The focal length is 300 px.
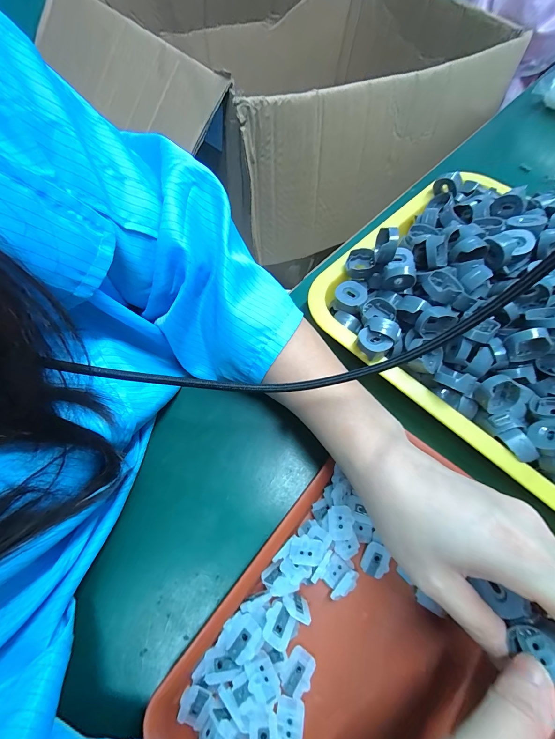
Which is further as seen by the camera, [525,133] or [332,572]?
[525,133]

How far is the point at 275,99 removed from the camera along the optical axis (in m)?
0.315

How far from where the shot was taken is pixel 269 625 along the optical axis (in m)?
0.177

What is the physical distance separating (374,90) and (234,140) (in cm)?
17.9

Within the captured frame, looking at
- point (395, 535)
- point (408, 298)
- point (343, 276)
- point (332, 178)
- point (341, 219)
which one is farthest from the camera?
point (341, 219)

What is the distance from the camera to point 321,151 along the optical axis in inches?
14.41

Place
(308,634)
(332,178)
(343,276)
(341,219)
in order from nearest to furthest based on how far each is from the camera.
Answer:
(308,634) → (343,276) → (332,178) → (341,219)

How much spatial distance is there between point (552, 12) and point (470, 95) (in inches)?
16.65

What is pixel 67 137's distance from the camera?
0.151 metres

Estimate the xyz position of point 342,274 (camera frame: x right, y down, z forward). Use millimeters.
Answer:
(61, -88, 276)

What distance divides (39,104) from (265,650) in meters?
0.318

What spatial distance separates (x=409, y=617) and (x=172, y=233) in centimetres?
29.5

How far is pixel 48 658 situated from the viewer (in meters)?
0.161

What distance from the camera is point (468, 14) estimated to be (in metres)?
0.539

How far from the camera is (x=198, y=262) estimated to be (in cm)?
21.3

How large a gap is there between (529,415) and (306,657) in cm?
23.4

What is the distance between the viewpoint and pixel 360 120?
0.365 meters

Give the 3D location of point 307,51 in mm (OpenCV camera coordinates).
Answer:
(77, -822, 770)

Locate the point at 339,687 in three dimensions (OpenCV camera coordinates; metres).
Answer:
(0.037, 0.193, 0.180)

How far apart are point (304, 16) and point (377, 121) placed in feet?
1.962

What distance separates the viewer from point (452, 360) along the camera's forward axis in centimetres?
23.4

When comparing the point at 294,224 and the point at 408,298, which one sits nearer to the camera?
the point at 408,298

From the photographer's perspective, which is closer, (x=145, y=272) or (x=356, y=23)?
(x=145, y=272)
